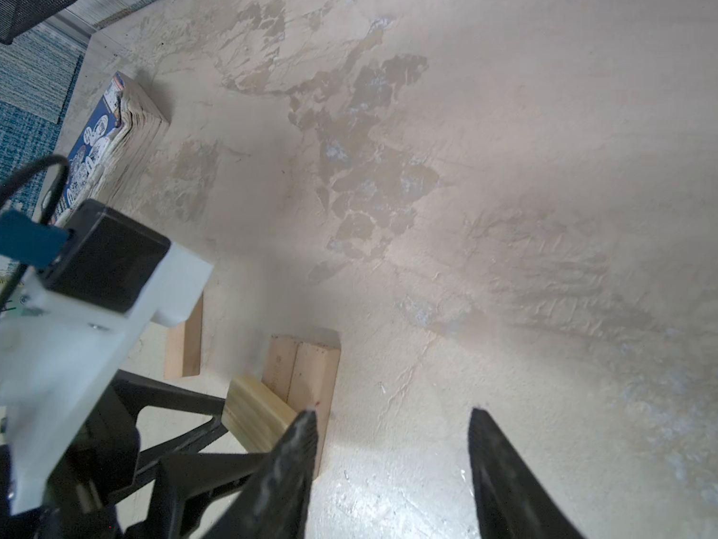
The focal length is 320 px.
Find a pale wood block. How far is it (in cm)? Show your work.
Position in the image: (256, 418)
Endpoints: (233, 435), (271, 392)
Apparent span = sqrt((271 - 233)^2 + (435 - 392)^2) = 57 px
True span: about 3.3 cm
Depth = focal length * true span / apparent span = 320 * 3.3 / 57 = 18.5 cm
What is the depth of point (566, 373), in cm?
15.6
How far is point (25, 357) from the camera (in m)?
0.125
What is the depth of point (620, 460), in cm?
14.1
